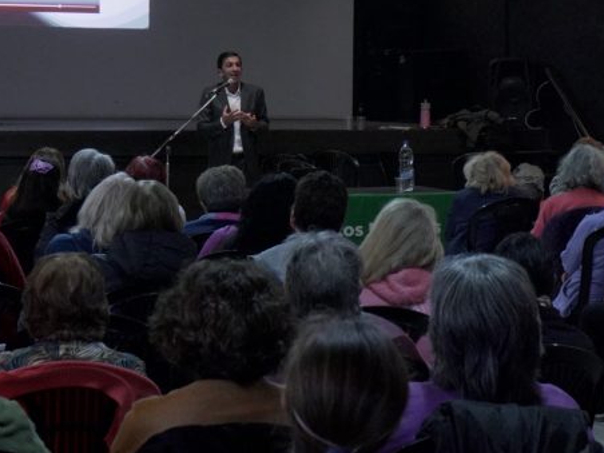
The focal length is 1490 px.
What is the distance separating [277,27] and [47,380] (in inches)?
486

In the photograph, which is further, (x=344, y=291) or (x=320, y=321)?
(x=344, y=291)

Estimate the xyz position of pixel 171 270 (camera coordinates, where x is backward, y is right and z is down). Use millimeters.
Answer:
(-4817, -423, 143)

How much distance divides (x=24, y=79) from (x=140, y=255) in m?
9.98

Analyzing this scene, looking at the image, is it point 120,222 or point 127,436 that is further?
point 120,222

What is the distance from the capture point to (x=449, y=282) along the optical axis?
9.57 feet

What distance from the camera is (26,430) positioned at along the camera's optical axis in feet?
9.30

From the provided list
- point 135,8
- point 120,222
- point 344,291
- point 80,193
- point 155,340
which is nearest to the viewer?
point 155,340

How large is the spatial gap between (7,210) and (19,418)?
437 centimetres

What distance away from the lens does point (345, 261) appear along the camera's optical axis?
12.3ft

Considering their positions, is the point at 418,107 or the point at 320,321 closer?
the point at 320,321

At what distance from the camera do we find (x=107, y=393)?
3.32 m

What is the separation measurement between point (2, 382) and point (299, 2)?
12520 millimetres

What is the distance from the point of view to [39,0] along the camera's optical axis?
13857 millimetres

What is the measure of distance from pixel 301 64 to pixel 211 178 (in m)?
9.32

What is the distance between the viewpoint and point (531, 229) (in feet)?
23.3

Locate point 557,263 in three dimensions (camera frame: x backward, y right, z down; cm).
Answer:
(-635, 109, 16)

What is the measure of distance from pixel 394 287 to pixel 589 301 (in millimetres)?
1909

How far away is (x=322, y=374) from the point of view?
2221 mm

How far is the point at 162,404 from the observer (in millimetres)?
2783

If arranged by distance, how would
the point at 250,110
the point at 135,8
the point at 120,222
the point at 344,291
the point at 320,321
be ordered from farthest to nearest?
the point at 135,8
the point at 250,110
the point at 120,222
the point at 344,291
the point at 320,321

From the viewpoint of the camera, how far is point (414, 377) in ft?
11.2

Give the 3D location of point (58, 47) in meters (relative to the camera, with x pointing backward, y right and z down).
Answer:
(-14.48, -2.38, -1.75)
